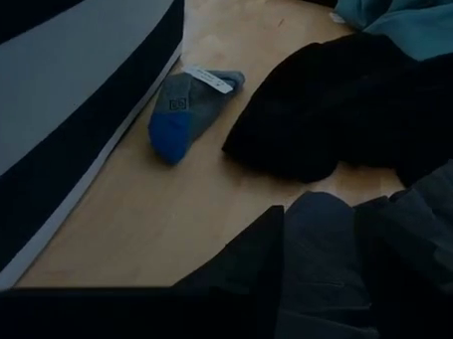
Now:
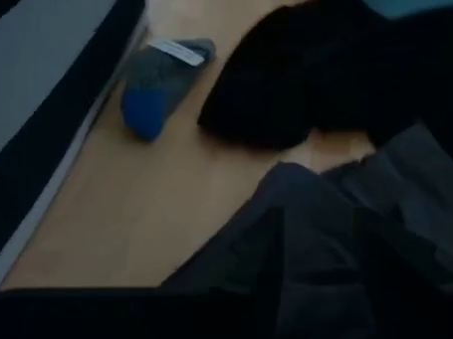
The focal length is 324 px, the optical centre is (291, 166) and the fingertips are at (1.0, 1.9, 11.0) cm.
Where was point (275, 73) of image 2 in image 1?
[303, 104]
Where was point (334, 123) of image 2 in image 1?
[361, 159]
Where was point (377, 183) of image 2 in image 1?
[411, 221]
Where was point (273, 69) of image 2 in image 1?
[301, 101]
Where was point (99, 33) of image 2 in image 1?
[132, 57]
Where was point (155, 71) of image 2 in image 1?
[185, 96]
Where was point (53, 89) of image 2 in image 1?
[82, 104]
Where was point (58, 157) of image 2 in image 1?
[80, 172]
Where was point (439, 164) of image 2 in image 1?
out of view
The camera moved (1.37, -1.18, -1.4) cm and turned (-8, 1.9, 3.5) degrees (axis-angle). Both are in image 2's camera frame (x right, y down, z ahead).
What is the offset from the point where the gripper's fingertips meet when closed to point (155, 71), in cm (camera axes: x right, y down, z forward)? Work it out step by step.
Same point in image 1: (185, 96)
Lens distortion: small
Corrected for the turn = (185, 96) rotated by (8, -1.9, -3.5) degrees = (163, 53)
Parallax in y = 53 - 71 = -18 px
Pixels from centre = 53 - 166 = -113 px
Depth = (focal length * move down - pixels from centre * move ahead) / parallax = (324 * (-1.18) - (-113) * (-1.4)) / (-18) = (-382.32 - 158.2) / (-18) = -540.52 / (-18) = 30.0 cm
Right of the camera ≈ -12.7 cm
Down from the camera ≈ -9.0 cm
From the fingertips = (right, down, depth) - fingertips = (-12.7, -9.0, 30.0) - (1.0, 1.9, 11.0) = (-13.7, -10.9, 19.0) cm
Would the fingertips close on that exact spot? no
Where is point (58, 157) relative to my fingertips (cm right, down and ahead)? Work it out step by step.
Same point in image 1: (80, 172)
Lens distortion: small
Corrected for the turn = (80, 172) rotated by (8, -1.9, -3.5) degrees = (63, 140)
Parallax in y = 140 - 157 = -17 px
Pixels from centre = 140 - 166 = -26 px
Depth = (focal length * move down - pixels from centre * move ahead) / parallax = (324 * (-1.18) - (-26) * (-1.4)) / (-17) = (-382.32 - 36.4) / (-17) = -418.72 / (-17) = 24.6 cm
Right of the camera ≈ -17.9 cm
Down from the camera ≈ -0.7 cm
From the fingertips = (right, down, depth) - fingertips = (-17.9, -0.7, 24.6) - (1.0, 1.9, 11.0) = (-18.9, -2.6, 13.6) cm
Would the fingertips close on that exact spot? no
